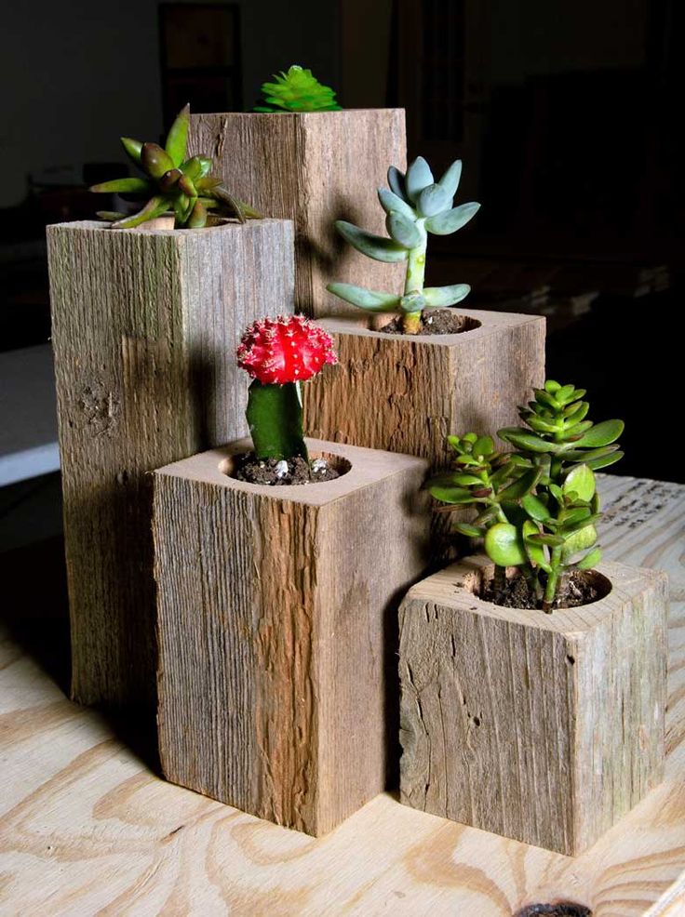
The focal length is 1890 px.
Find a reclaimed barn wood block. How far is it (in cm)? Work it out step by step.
Position in the image: (144, 405)
Edges: (85, 699), (178, 231)
Apparent size = sqrt((178 - 85)^2 + (699 - 231)^2) = 477 px
Real size ≈ 24.5 cm
Depth = focal length * real size / apparent size = 1890 * 24.5 / 477 = 97.1 cm
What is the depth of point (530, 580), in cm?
89.6
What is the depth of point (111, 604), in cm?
100.5
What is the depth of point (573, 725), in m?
0.852
